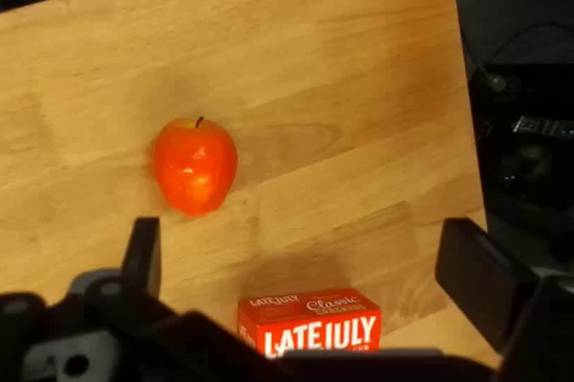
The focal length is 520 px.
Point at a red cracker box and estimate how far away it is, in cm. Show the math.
Pixel: (315, 323)
Edge pixels: (238, 328), (382, 318)
Apparent span = √((382 - 238)² + (328 - 318)²) = 144 px
Real span ≈ 14.7 cm
Depth = focal length × real span / apparent span = 520 × 14.7 / 144 = 53.1 cm
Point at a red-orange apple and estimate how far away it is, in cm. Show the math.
Pixel: (195, 167)
Edge pixels: (170, 207), (213, 121)
Apparent span = √((213 - 170)² + (207 - 121)²) = 96 px
Real span ≈ 8.3 cm
Depth = focal length × real span / apparent span = 520 × 8.3 / 96 = 45.0 cm
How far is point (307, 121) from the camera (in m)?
0.529
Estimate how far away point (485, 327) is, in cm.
13.6
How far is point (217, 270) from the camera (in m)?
0.536
